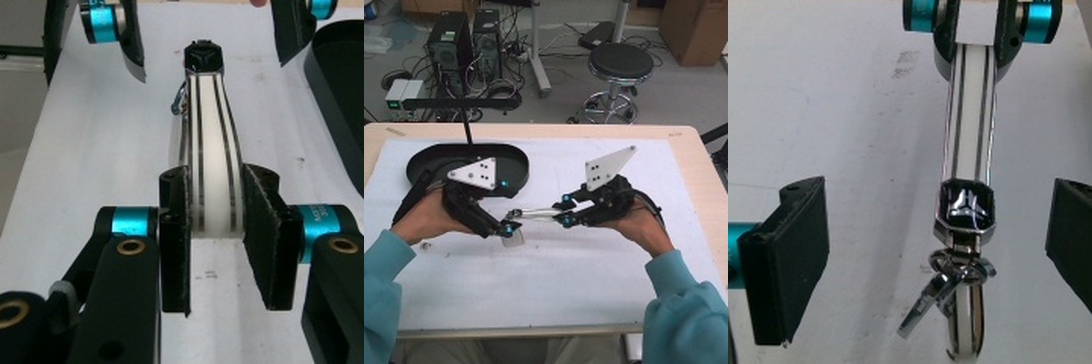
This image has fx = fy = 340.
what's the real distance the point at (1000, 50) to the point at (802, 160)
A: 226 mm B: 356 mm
A
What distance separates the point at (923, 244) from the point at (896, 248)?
22 mm
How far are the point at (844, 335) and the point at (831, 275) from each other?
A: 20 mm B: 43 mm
B
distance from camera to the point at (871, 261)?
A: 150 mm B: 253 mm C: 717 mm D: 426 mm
B
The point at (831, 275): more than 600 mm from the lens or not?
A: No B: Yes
A
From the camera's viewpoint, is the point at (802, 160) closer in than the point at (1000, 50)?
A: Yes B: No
B
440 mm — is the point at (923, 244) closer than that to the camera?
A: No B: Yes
B
